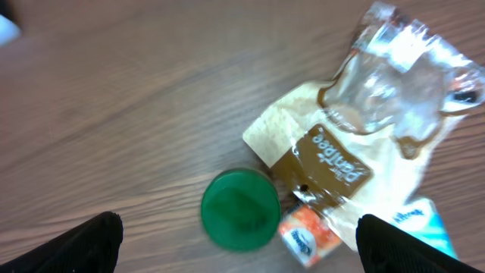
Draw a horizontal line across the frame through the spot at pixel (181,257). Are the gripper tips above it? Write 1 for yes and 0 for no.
1
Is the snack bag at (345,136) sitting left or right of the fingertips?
Right
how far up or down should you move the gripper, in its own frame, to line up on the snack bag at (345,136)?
2.5 cm down
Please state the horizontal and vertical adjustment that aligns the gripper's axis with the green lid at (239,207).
0.1 cm left, 6.3 cm down
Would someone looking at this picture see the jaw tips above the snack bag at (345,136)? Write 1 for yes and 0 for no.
0
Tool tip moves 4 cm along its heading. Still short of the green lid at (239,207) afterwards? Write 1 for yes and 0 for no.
1
